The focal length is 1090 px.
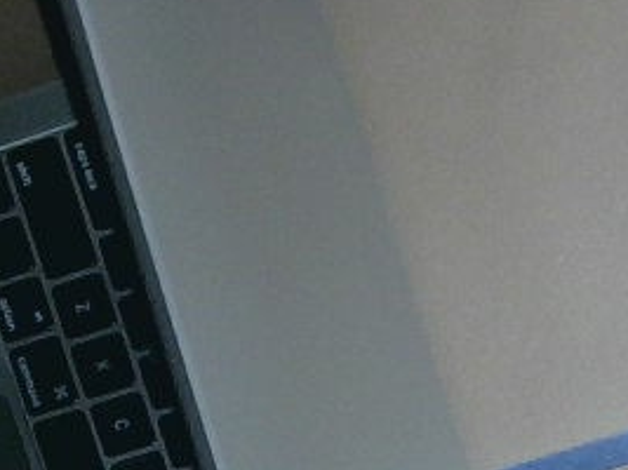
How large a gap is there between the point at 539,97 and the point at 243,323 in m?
0.21

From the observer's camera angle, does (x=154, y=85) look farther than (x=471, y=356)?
No

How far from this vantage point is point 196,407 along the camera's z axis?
0.409 ft

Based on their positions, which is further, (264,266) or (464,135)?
(464,135)

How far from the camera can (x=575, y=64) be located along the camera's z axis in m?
0.34

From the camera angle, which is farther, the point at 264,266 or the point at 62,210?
the point at 62,210

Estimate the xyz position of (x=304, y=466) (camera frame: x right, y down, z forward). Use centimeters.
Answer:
(-0.1, 3.4, 15.9)

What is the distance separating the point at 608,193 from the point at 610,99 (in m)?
0.03

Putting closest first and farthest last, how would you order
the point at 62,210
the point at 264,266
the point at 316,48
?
1. the point at 264,266
2. the point at 316,48
3. the point at 62,210

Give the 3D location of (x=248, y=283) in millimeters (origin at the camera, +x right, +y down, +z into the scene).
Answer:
(-10, 7, 159)

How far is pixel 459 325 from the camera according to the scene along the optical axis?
0.34 metres

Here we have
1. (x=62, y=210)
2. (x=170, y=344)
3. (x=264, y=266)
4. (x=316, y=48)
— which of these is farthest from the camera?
(x=62, y=210)

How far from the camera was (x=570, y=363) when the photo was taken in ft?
1.10

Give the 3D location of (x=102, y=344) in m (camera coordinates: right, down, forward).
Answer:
(-0.065, 0.034, 0.333)

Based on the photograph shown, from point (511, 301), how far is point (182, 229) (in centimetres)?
21.4

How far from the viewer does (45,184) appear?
33.3 cm

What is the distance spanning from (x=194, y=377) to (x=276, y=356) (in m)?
0.04

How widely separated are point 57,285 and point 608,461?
0.579ft

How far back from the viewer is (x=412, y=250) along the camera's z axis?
1.102ft

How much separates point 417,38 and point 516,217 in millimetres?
61

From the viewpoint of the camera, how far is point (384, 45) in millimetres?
336

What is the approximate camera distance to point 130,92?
0.13m

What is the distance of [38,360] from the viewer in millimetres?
333
